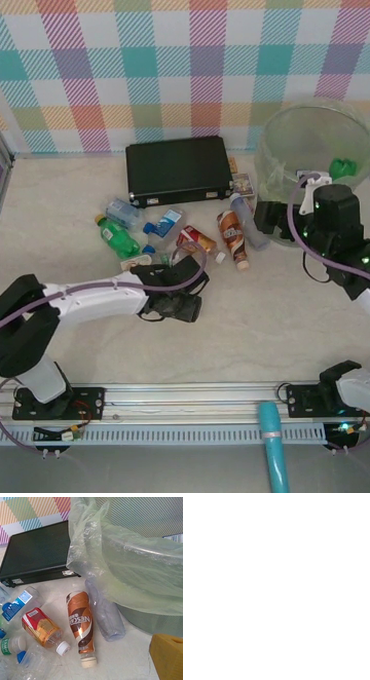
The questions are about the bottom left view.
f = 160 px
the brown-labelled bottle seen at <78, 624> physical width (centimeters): 5
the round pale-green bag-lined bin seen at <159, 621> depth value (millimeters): 249
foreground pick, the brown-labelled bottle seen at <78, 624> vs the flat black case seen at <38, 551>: brown-labelled bottle
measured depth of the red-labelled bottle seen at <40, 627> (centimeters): 36
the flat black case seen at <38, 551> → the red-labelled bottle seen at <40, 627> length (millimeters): 243
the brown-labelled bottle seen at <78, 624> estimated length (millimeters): 163
